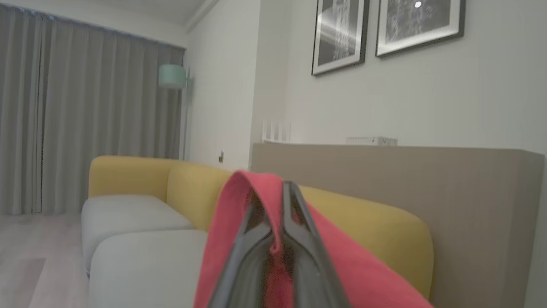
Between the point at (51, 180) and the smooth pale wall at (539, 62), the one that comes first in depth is the smooth pale wall at (539, 62).
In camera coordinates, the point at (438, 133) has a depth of 1.18 m.
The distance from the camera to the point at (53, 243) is 2.07 m.
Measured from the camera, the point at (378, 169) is 1.10 m away.
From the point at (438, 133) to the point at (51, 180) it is 3.56 m.
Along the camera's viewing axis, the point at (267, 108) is 2.07 m out.
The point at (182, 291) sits 0.85 m from the camera.
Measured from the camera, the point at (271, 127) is 2.06 m away.
